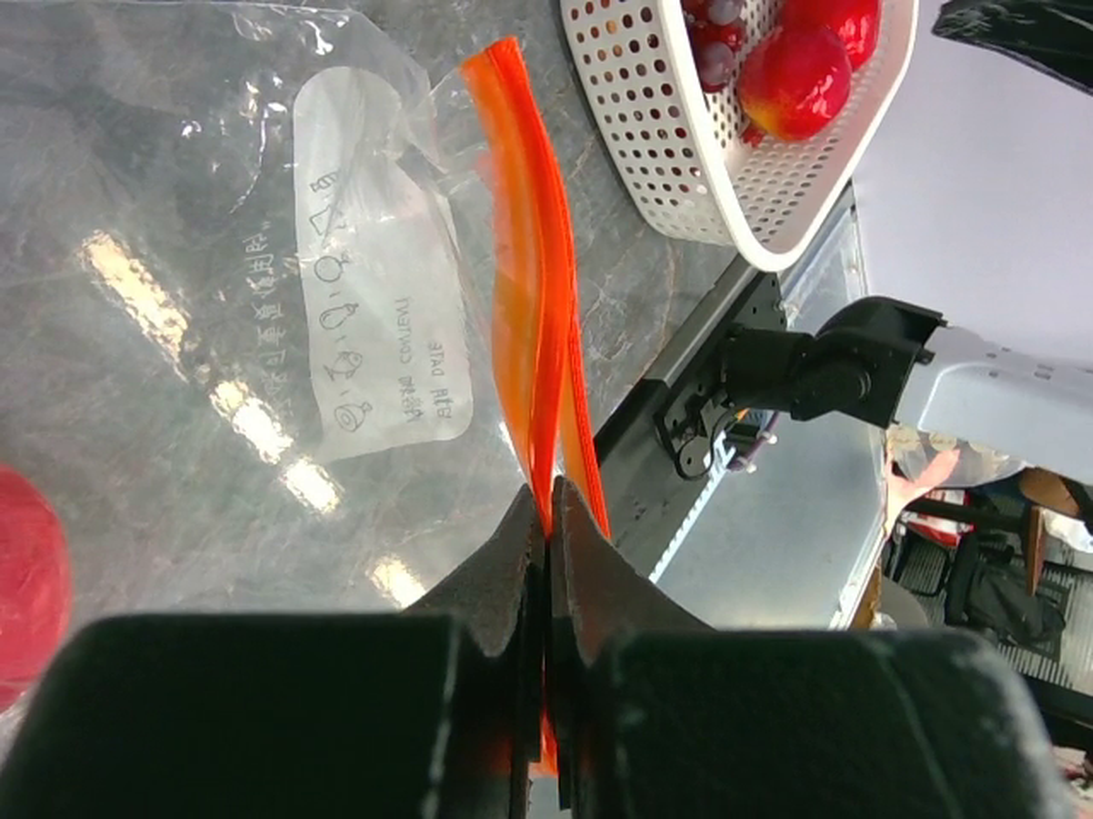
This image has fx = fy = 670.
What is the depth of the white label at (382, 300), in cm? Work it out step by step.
Real span ≈ 16.6 cm
Edges: (360, 71), (397, 446)
Apparent span = √((397 − 360)² + (446 − 71)²) = 377 px
Distance from the camera = focal length × real span / apparent span = 670 × 16.6 / 377 = 29.5 cm
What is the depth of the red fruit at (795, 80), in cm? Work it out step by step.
Real span ≈ 7.4 cm
Edges: (759, 44), (833, 118)
Apparent span = √((833 − 759)² + (118 − 44)²) = 105 px
Distance from the camera = focal length × real span / apparent span = 670 × 7.4 / 105 = 47.2 cm
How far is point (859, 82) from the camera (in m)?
0.52
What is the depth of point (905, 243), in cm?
71.5
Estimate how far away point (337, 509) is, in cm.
30.1
